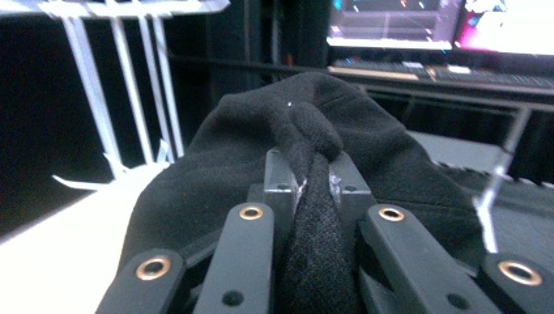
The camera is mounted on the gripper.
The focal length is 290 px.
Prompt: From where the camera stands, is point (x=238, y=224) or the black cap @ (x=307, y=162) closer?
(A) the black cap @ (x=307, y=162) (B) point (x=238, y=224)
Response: (B)

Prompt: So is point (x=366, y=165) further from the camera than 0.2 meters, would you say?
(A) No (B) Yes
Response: (A)

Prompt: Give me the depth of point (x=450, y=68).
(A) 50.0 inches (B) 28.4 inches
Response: (A)

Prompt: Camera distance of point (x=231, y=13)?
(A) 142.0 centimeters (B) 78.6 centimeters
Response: (A)

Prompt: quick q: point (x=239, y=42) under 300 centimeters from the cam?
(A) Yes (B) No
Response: (A)

